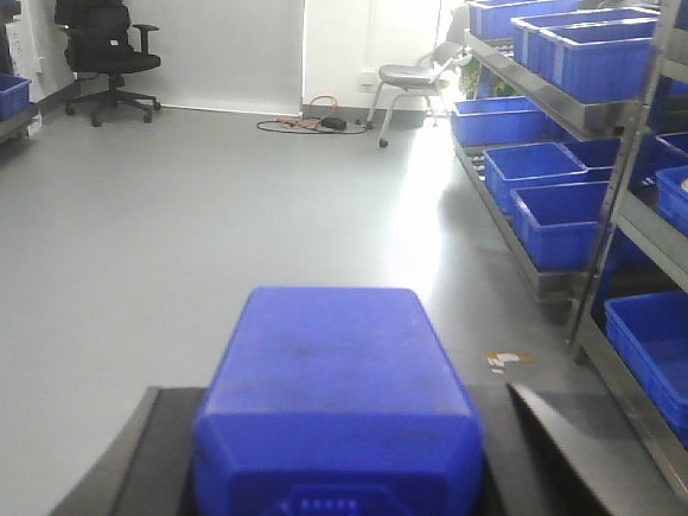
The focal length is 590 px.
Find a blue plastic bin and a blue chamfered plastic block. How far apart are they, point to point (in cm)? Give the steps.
Blue plastic bin: at (660, 332), depth ≈ 163.5 cm
Blue chamfered plastic block: at (338, 427), depth ≈ 7.8 cm
Offset in the image plane ≈ 91.5 cm
Depth offset = 163.5 - 7.8 = 155.7 cm
Total distance = sqrt(offset in the image plane^2 + depth offset^2) = sqrt(91.5^2 + 155.7^2) = 180.6 cm
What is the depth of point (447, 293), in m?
2.068
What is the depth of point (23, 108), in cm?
303.6
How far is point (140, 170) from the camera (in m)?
2.973
